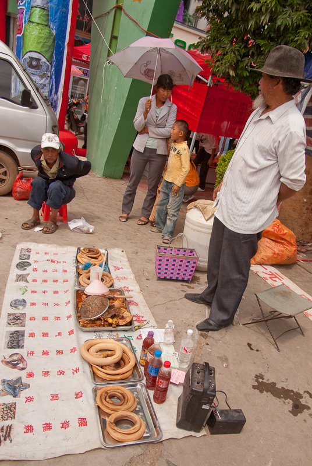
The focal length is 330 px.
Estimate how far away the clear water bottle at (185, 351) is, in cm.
258.0
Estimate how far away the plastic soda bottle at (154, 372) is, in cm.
230.5
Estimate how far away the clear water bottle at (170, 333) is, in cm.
287.7
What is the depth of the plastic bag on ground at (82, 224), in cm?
460.5
